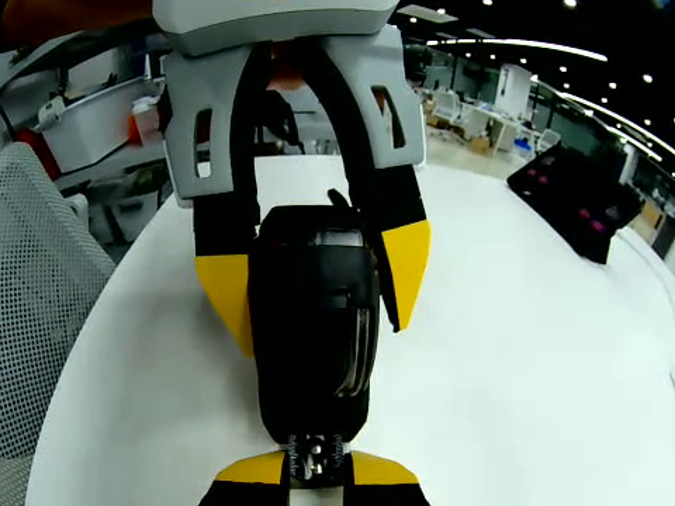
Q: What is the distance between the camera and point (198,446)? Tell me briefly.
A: Point (198,446) has a depth from the camera of 11.0 cm.
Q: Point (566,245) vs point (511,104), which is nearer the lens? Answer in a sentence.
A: Between point (566,245) and point (511,104), the one closer to the camera is point (566,245).
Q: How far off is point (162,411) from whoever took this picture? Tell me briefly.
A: The image puts point (162,411) at a depth of 12.1 cm.
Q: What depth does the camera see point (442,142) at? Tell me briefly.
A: The distance from the camera to point (442,142) is 328.8 cm.
